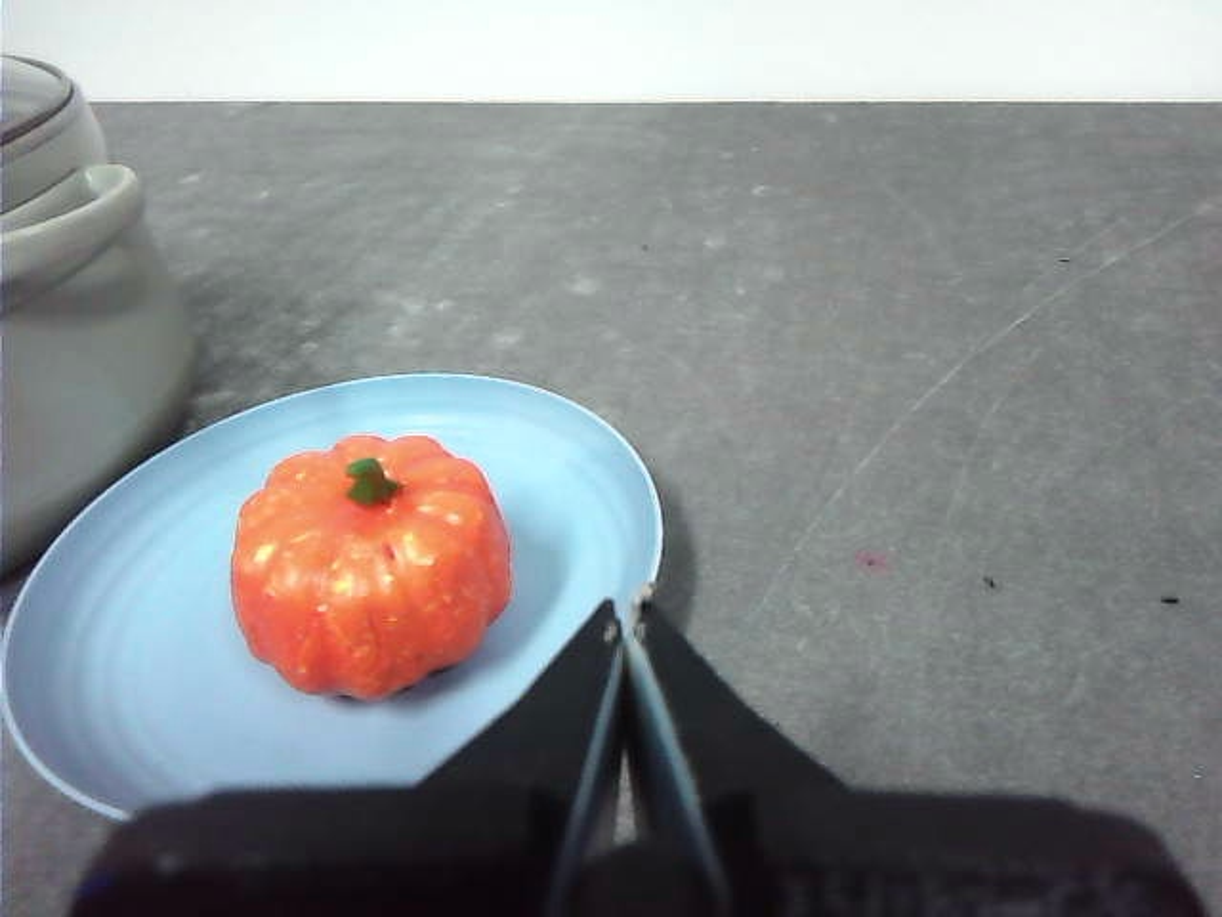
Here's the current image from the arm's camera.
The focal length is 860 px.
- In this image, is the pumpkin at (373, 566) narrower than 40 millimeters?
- no
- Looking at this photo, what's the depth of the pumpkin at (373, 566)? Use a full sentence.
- The pumpkin at (373, 566) appears at a camera distance of 226 millimeters.
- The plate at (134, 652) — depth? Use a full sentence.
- The plate at (134, 652) lies at roughly 273 millimeters from the camera.
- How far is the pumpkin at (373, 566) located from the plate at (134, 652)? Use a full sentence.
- The straight-line distance between the pumpkin at (373, 566) and the plate at (134, 652) is 105 millimeters.
